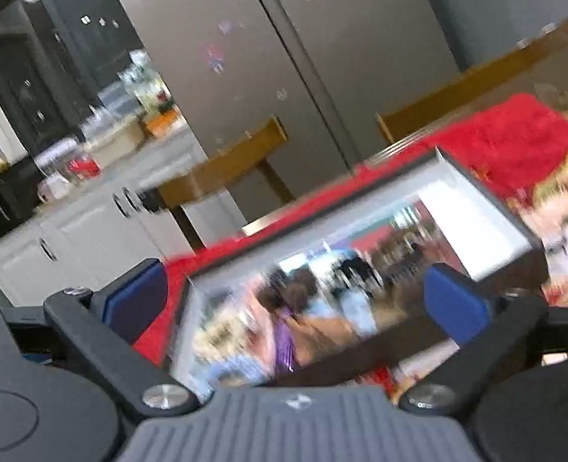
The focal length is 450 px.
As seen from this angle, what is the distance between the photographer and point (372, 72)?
143.6cm

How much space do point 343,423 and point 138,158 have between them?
1926mm

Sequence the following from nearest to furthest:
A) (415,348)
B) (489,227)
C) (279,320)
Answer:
(415,348) → (489,227) → (279,320)

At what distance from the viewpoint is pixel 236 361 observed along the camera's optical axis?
383 millimetres

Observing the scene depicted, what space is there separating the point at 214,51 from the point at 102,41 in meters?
1.071

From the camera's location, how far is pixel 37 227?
75.14 inches

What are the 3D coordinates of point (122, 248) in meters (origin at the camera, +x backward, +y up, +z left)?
(-1.991, -0.098, 0.736)

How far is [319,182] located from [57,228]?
123.2cm

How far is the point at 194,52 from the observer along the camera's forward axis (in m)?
1.355

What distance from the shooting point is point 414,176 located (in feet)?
1.551

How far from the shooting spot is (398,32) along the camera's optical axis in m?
1.390

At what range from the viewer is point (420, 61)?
1.433 meters

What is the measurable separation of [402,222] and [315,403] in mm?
402

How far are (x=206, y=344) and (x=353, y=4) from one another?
4.219ft

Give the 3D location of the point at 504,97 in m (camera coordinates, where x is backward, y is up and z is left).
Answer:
(-0.593, 0.187, -0.327)

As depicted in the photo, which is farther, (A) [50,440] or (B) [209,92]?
(B) [209,92]

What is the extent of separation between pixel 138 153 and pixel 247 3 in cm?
83.6

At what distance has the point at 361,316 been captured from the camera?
37.2 cm

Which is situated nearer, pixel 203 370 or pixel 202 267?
pixel 203 370

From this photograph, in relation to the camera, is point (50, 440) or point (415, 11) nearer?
point (50, 440)

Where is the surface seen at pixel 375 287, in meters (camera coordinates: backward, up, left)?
(-0.364, -0.047, -0.073)

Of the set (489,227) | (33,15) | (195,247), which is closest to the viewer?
(489,227)

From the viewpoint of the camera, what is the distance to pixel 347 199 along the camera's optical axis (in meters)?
0.487
